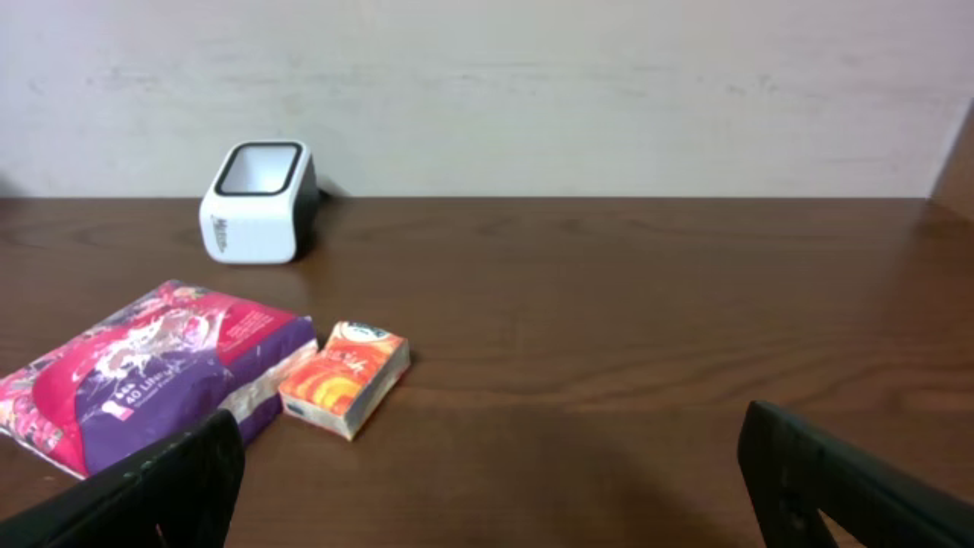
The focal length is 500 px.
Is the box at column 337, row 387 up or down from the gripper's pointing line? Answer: down
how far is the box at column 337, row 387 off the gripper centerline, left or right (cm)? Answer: 9 left
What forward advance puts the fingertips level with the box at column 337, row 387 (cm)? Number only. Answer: 17
